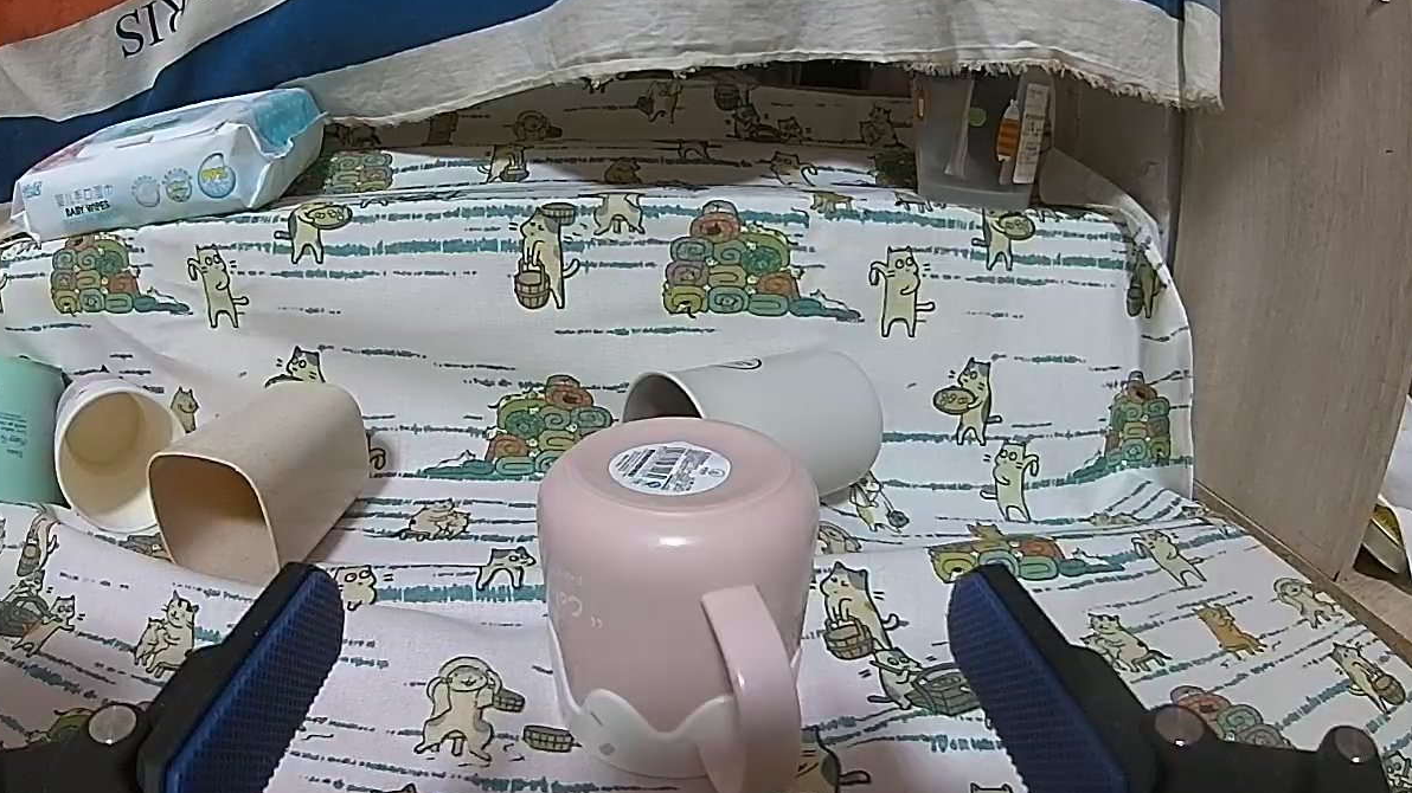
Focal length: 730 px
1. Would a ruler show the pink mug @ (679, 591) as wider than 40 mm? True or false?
true
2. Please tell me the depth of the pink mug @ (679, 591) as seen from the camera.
17.7 cm or so.
